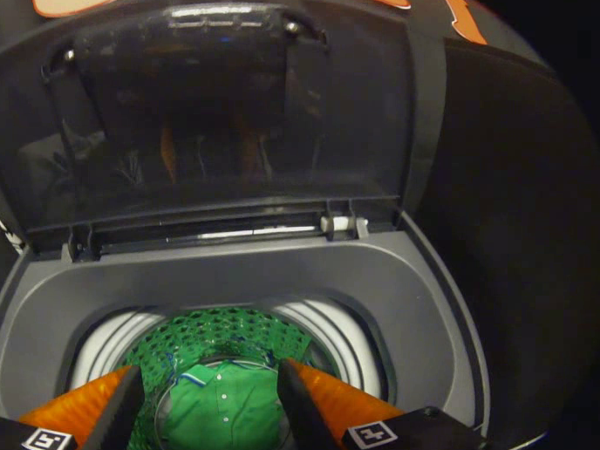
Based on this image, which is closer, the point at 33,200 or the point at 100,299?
the point at 33,200

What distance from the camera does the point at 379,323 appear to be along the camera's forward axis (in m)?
0.26

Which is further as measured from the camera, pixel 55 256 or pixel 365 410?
pixel 55 256

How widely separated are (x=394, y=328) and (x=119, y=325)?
0.26 metres

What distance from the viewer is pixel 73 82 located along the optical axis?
12.4cm

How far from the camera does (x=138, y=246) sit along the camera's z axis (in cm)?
20.1

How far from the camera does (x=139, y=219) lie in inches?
7.80

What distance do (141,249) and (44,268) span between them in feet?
0.30

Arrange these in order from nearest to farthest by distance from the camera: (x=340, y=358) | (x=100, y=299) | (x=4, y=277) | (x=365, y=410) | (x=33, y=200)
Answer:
(x=365, y=410) → (x=33, y=200) → (x=100, y=299) → (x=340, y=358) → (x=4, y=277)

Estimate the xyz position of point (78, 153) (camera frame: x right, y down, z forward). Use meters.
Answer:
(-0.151, -0.067, 0.155)

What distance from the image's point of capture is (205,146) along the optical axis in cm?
19.2

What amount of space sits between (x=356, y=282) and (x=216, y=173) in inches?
6.88

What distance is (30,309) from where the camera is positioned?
13.7 centimetres

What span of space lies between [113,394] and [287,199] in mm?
204

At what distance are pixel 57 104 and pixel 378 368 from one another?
0.37m

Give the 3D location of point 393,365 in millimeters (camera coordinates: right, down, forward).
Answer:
(96, 137, 222)

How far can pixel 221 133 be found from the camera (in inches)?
7.49

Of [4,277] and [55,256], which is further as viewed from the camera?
[4,277]

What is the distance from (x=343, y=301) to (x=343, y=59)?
0.26 m

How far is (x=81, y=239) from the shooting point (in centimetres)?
18.0

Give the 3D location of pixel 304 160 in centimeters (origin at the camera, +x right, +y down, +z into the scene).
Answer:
(0.6, -5.8, 22.6)

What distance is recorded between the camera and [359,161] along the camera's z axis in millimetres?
240

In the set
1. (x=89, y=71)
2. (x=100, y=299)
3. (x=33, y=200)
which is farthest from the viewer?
(x=100, y=299)
